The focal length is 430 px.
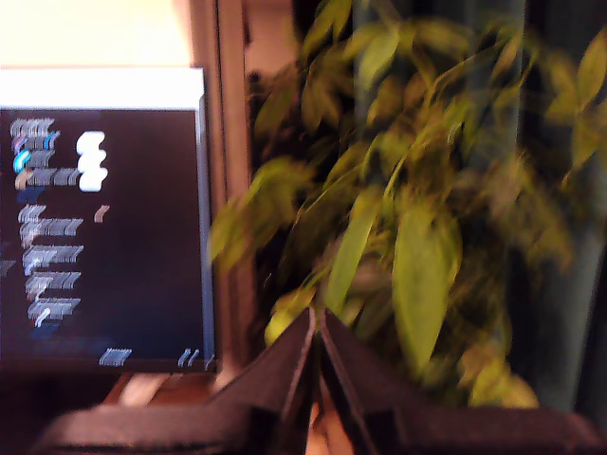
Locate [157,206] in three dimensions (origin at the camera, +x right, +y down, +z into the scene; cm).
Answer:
(-15.4, -2.2, 44.0)

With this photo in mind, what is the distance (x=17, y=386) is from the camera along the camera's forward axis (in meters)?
0.613

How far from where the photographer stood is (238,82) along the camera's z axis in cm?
44.6

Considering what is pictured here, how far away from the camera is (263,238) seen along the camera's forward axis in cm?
52.7

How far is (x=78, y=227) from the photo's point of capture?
44.5cm

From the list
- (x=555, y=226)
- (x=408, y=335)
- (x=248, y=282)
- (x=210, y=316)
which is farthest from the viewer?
(x=248, y=282)

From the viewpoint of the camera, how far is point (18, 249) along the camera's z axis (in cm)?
45.0

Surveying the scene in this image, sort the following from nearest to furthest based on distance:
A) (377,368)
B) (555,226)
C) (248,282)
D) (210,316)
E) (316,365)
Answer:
(377,368), (316,365), (555,226), (210,316), (248,282)

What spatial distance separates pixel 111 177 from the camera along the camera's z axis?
1.426 ft

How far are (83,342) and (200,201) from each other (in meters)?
0.205

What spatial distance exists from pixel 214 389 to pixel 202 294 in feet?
0.693

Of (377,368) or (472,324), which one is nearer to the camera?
(377,368)

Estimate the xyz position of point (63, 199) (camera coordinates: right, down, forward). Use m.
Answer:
(-0.249, -0.028, 0.439)

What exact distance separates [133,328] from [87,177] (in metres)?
0.165

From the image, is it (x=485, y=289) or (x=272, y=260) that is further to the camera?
(x=272, y=260)

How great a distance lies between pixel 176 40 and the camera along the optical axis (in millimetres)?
437

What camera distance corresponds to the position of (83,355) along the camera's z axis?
0.474 m

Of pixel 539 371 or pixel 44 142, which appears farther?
pixel 539 371

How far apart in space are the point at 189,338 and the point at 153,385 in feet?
0.574

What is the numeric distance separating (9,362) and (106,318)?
0.417 ft

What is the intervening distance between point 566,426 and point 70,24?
527 millimetres

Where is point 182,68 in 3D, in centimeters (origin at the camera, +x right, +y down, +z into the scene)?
(-12.4, -15.6, 42.4)

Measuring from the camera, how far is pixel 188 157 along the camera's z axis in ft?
1.413
